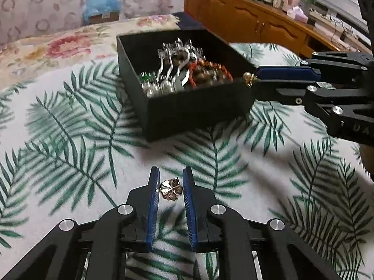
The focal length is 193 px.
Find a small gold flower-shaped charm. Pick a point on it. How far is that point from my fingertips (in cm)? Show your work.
Where the fingertips would meet: pixel (171, 174), depth ≈ 13.1 cm
Small gold flower-shaped charm: pixel (171, 189), depth ≈ 12.3 cm
Forward = object depth - fingertip depth = 12.3 - 13.1 = -0.8 cm
Right of the fingertips ≈ 0.0 cm
Down from the fingertips ≈ 0.9 cm
Straight-line distance = sqrt(forward^2 + right^2 + down^2) = sqrt((-0.8)^2 + 0.0^2 + 0.9^2) = 1.2 cm
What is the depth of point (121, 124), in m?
0.19
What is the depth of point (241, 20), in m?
1.37
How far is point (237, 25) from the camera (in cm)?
143.3
